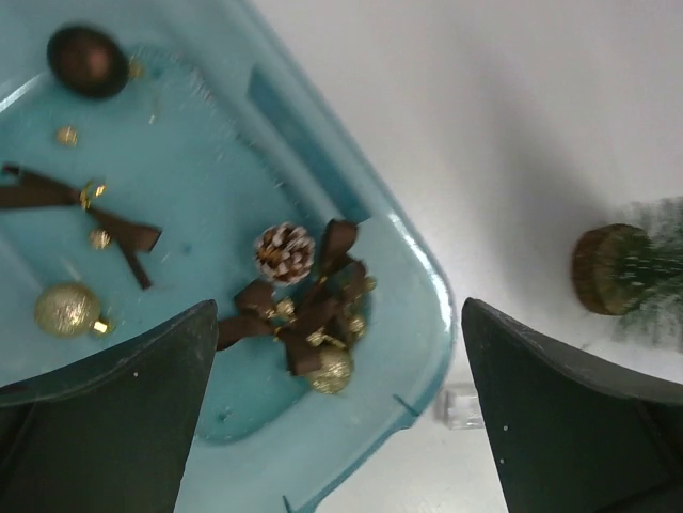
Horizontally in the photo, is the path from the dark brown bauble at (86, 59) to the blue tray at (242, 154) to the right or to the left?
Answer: right
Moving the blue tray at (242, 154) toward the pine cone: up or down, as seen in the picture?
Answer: down
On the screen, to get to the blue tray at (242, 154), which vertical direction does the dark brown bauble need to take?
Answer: down
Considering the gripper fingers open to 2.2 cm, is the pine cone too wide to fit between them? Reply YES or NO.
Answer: YES
